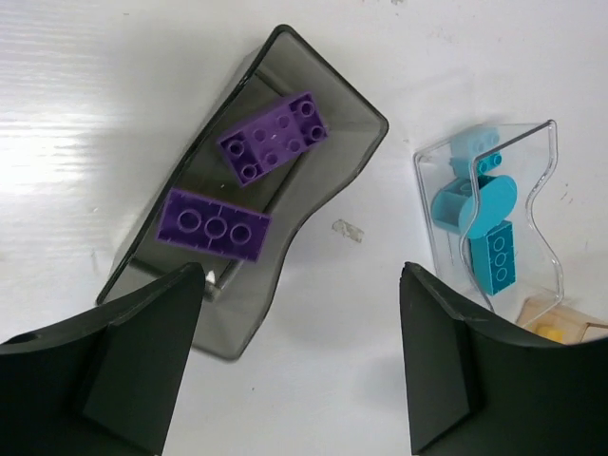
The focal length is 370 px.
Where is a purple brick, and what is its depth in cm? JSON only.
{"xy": [201, 223], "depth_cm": 21.7}
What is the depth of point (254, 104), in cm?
23.5
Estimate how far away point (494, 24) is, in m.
0.292
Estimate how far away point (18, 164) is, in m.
0.196
